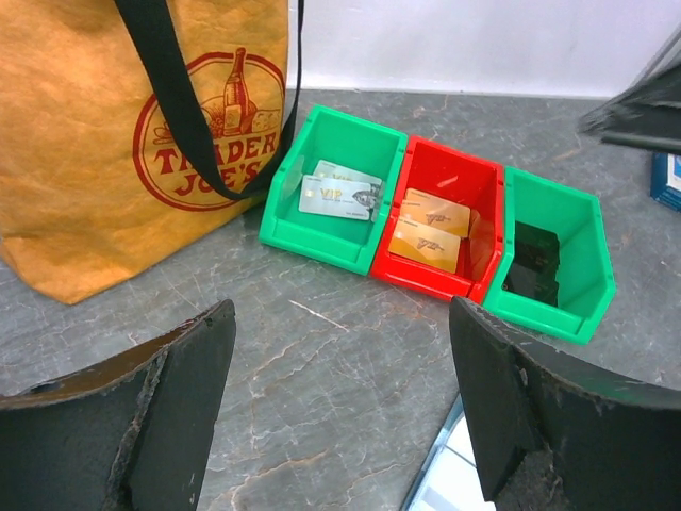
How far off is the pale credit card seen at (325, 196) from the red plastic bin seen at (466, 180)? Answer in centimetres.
17.7 centimetres
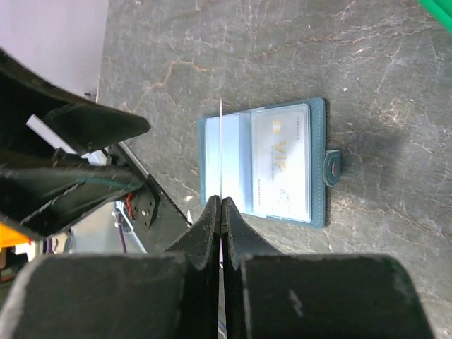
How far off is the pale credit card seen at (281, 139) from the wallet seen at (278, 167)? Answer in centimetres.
2.5 centimetres
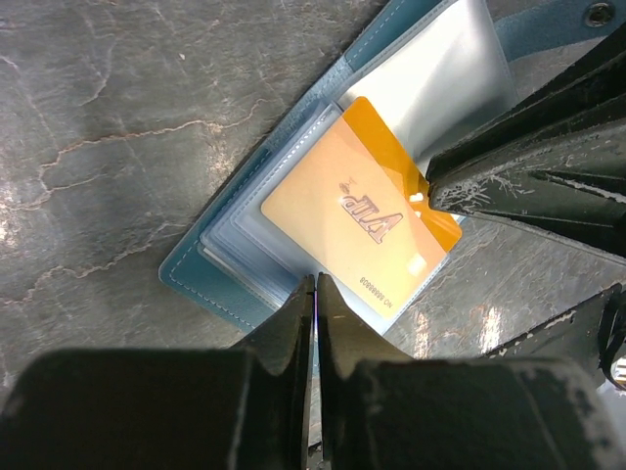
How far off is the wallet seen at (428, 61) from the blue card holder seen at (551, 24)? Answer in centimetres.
6.6 centimetres
